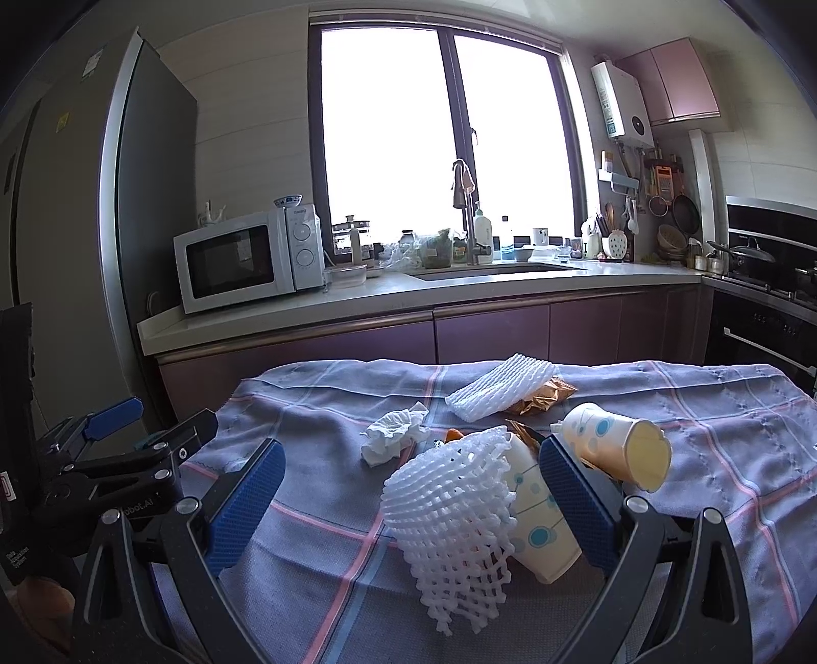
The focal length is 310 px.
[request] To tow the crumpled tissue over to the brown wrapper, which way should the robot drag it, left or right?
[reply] right
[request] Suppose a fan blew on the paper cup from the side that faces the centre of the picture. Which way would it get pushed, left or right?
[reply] right
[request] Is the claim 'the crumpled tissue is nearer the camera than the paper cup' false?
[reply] yes
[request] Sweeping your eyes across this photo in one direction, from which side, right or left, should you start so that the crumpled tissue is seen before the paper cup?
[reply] left
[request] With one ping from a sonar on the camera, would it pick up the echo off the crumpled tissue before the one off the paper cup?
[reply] no
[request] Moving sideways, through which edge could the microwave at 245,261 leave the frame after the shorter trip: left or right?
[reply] left
